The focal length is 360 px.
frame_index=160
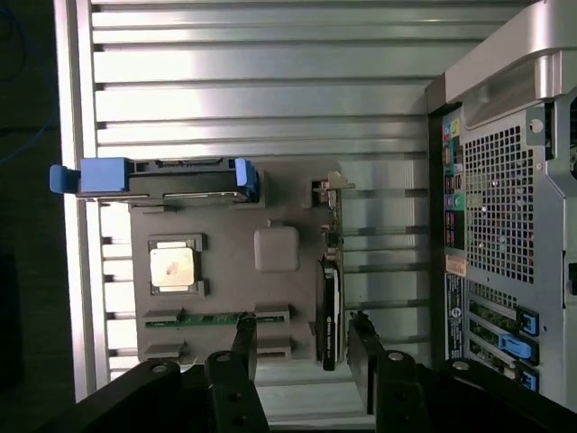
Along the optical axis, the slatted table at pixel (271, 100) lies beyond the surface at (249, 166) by 15 cm.
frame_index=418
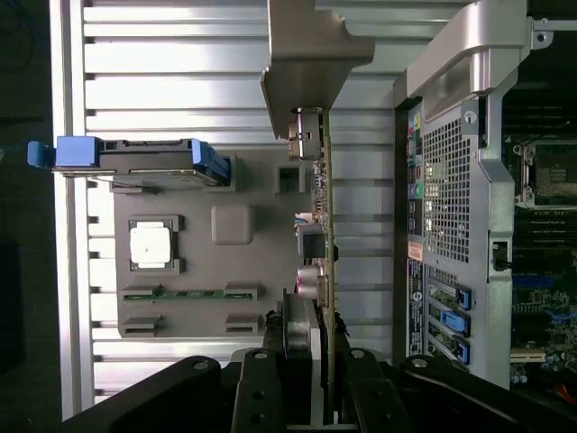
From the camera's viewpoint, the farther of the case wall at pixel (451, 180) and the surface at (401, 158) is the surface at (401, 158).
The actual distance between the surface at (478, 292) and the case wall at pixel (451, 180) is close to 9 cm.
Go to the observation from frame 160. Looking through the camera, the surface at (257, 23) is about 37 cm away.
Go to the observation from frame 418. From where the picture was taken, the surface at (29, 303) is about 126 cm away.
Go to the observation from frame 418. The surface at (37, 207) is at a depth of 125 cm.
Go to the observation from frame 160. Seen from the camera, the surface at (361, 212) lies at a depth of 38 cm.
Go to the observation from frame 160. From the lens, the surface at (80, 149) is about 37 cm away.
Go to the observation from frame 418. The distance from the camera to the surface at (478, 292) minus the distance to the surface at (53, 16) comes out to -15 cm.
